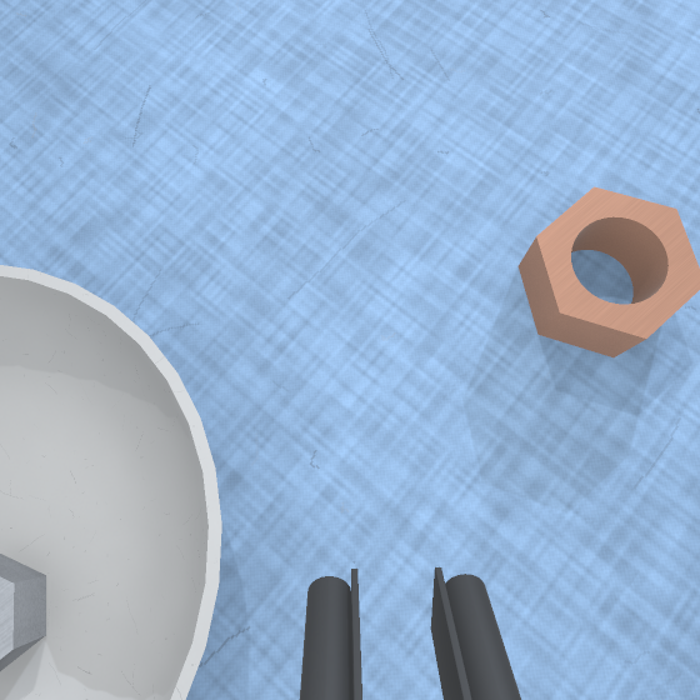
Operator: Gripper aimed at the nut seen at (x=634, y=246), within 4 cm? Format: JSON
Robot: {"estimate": false}
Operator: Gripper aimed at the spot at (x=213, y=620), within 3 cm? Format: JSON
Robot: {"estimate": false}
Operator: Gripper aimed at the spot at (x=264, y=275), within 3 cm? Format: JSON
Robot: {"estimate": false}
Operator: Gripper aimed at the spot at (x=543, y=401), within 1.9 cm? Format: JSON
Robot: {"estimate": false}
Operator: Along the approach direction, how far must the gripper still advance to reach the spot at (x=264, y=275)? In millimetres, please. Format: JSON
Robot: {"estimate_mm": 93}
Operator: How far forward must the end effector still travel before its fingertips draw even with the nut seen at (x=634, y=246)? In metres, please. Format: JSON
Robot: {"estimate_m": 0.079}
